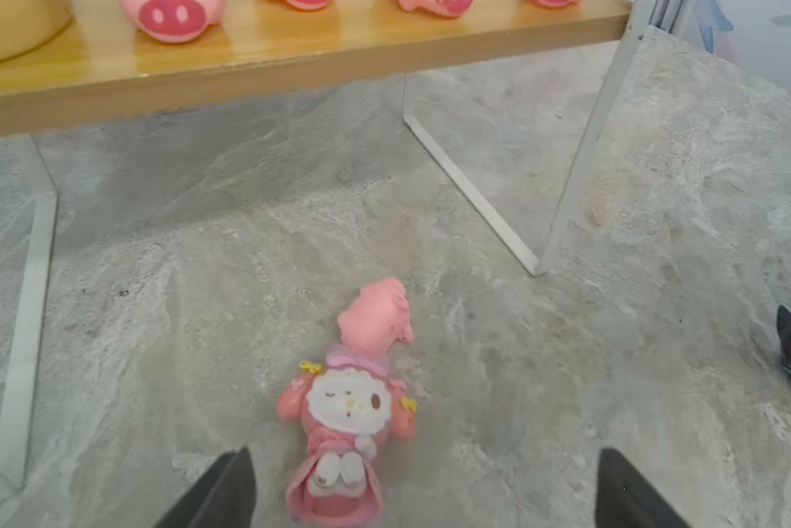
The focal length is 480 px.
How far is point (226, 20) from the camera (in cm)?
16.7
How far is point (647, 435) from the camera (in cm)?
23.8
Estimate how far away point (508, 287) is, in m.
0.302
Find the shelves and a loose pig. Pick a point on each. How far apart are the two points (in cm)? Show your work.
Shelves: at (268, 75), depth ≈ 15.1 cm
Loose pig: at (376, 316), depth ≈ 24.6 cm
Gap in the image plane ≈ 9.6 cm
Depth gap = 24.6 - 15.1 = 9.5 cm
Total distance = √(gap in the image plane² + depth gap²) = √(9.6² + 9.5²) = 13.5 cm
